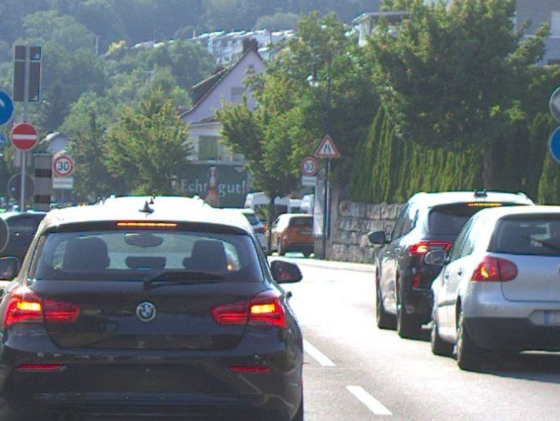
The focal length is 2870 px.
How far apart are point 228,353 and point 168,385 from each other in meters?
0.36

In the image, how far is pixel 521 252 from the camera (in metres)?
25.2

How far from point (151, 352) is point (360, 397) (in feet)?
20.8

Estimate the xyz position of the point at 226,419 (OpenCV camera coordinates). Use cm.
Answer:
(-28, 111, 1525)

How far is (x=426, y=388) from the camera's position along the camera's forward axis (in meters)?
22.9

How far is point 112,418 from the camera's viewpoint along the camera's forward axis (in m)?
15.3

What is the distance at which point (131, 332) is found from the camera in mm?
15277

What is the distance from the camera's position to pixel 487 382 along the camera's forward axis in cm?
2374

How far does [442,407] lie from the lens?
20809mm

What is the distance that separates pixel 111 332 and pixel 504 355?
34.6ft

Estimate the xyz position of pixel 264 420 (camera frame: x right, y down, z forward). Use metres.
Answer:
(-0.08, 1.11, 15.30)

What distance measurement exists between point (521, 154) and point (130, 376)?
63714mm

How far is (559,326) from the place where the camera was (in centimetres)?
2499

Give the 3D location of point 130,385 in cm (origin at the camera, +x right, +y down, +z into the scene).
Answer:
(-79, 92, 1521)

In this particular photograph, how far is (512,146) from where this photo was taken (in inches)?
2989

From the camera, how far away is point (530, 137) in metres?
78.5

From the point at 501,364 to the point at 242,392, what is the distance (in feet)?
34.1
